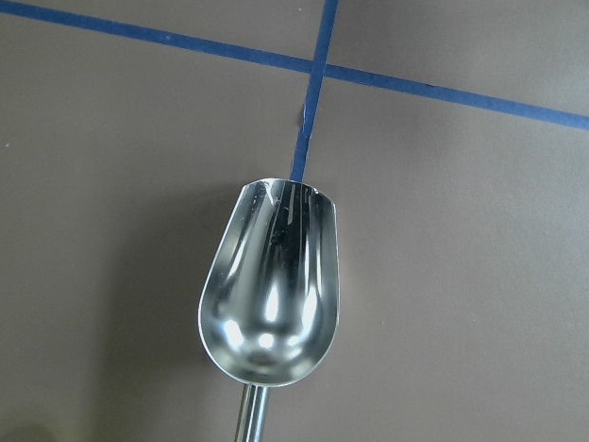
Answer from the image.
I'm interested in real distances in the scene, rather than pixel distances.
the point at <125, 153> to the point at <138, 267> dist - 3.6 inches
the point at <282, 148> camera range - 13.5 inches
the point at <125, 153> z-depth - 13.5 inches
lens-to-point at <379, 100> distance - 13.5 inches
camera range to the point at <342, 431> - 13.9 inches
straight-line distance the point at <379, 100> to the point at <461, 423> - 10.6 inches
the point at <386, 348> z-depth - 13.8 inches
